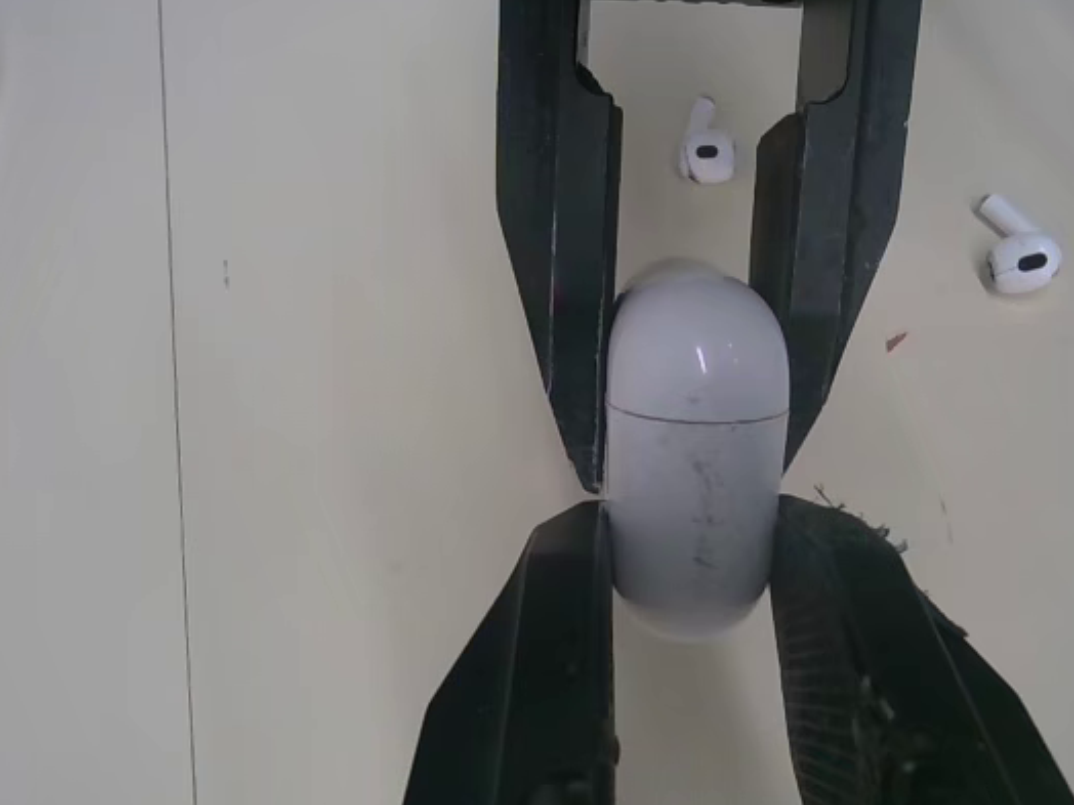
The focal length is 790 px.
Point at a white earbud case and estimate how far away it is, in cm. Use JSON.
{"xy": [697, 447], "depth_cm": 8.2}
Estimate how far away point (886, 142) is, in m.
0.09
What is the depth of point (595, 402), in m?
0.10
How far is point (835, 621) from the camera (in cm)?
7.0
